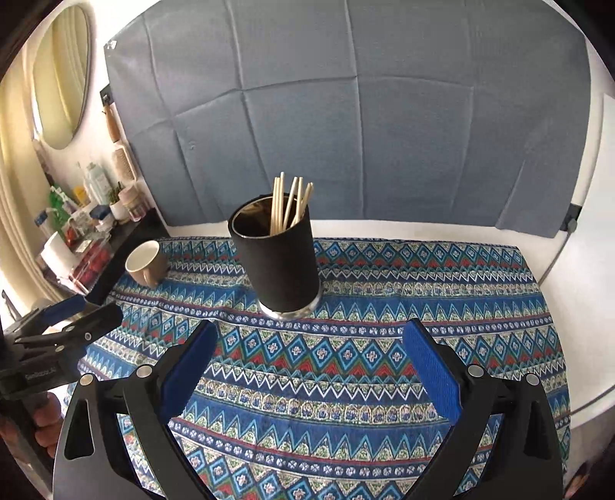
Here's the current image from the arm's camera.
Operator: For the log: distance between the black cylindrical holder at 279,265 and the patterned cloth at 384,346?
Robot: Roughly 189 mm.
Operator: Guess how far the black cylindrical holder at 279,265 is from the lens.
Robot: It's roughly 293 mm from the lens.
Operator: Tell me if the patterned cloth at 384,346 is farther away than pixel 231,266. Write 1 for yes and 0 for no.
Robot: 0
